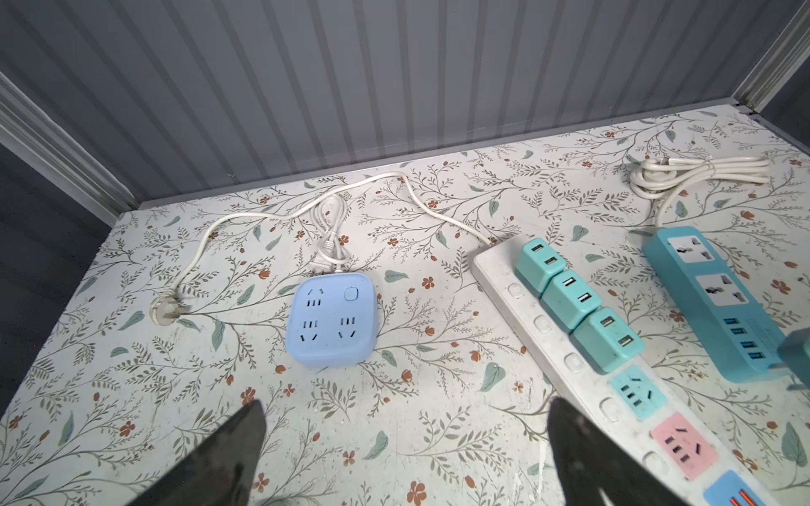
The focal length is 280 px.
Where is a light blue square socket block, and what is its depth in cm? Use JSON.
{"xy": [569, 297], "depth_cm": 25.9}
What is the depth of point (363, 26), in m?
0.392
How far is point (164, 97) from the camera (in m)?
0.422
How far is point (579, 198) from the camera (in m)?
0.423
